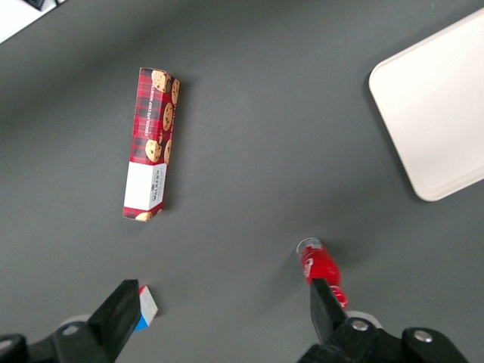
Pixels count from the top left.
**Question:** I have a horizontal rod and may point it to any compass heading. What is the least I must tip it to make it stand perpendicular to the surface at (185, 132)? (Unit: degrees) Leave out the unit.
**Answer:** 90

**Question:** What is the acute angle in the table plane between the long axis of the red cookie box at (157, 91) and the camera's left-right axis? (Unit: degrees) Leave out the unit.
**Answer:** 81

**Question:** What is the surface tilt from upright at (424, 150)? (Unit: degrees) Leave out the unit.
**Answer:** 89

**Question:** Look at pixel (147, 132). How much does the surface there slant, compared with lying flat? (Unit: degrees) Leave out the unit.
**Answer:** 2

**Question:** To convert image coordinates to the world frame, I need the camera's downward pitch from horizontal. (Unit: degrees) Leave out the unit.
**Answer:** 82

